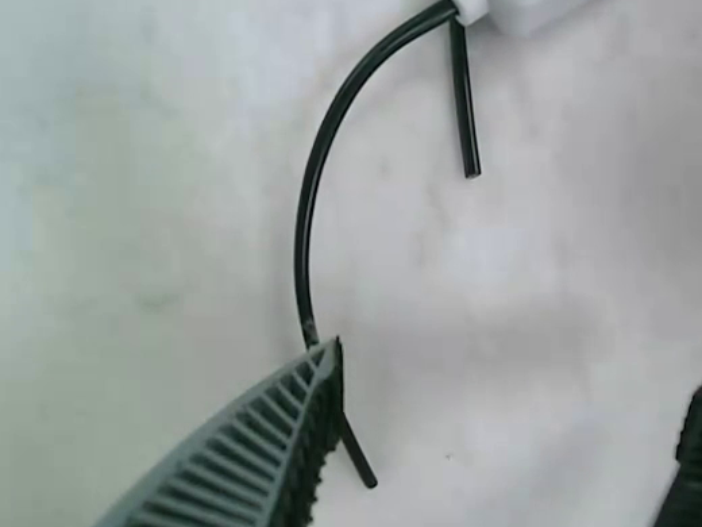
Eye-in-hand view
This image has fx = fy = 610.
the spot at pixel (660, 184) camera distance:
5.3in
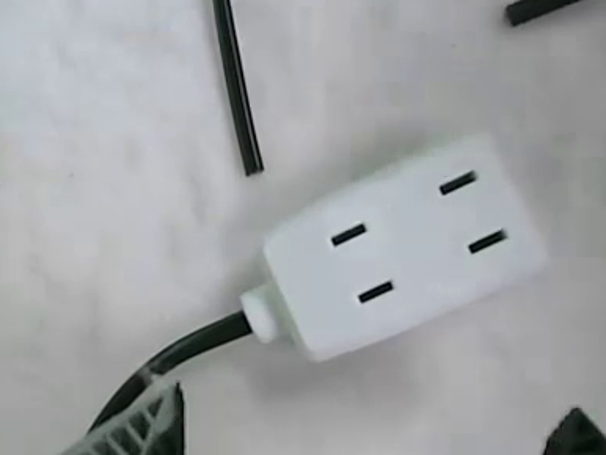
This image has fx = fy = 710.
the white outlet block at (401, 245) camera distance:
5.2in
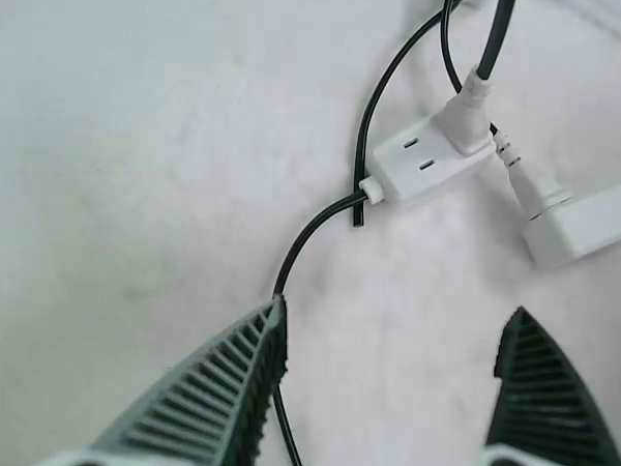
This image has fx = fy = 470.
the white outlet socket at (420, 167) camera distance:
7.4in
